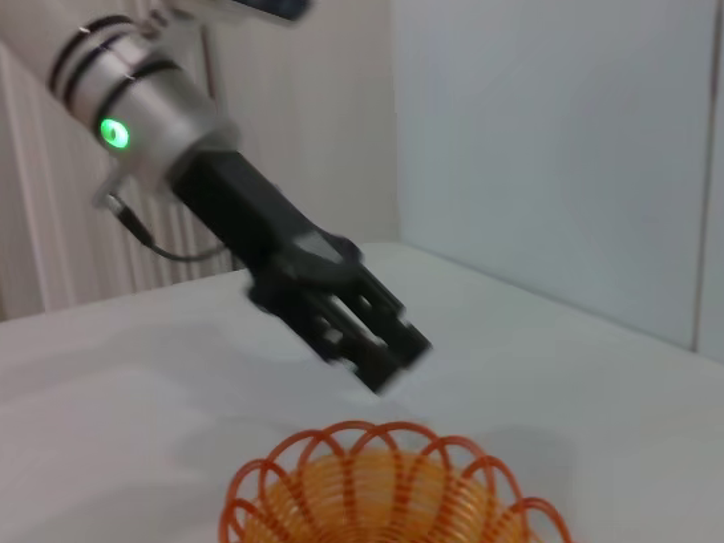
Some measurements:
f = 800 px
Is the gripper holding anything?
No, the gripper is not holding anything.
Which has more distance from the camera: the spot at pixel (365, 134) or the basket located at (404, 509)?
The spot at pixel (365, 134) is the farther one.
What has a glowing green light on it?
A robot arm
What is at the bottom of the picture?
It is an orange woven basket with a looped rim.
